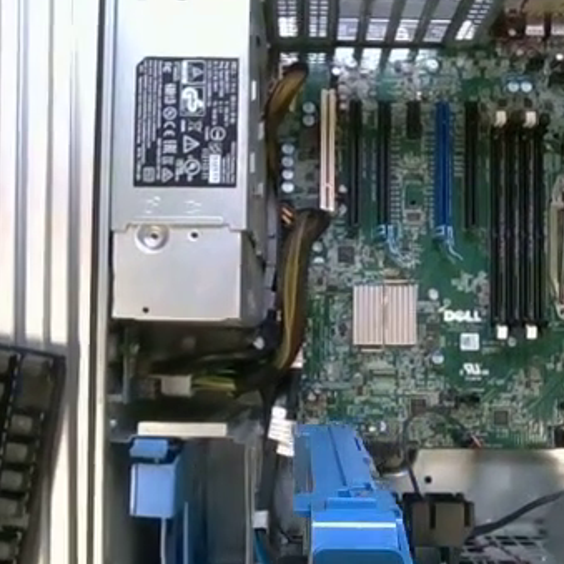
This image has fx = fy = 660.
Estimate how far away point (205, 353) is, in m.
0.403
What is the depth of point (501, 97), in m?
0.469
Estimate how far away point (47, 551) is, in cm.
48.3
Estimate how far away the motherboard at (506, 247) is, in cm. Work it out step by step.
True size: about 29.1 cm
Endpoints: (500, 42), (512, 447)
Size in the image = sqrt((512 - 500)^2 + (447 - 42)^2) = 405 px
Depth = focal length * true size / size in the image = 660 * 29.1 / 405 = 47.4 cm
